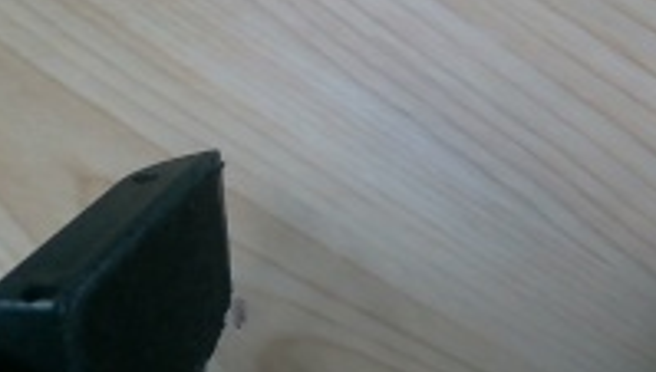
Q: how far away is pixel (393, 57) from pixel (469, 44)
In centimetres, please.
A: Approximately 1.5 centimetres.
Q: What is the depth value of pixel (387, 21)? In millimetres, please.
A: Roughly 142 millimetres.
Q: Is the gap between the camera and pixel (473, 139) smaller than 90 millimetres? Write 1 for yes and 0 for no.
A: 0
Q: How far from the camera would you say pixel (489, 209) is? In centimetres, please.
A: That's 12.0 centimetres.
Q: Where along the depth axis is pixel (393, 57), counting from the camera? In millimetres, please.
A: Depth: 137 millimetres.
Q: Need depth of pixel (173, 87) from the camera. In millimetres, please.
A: Approximately 141 millimetres.
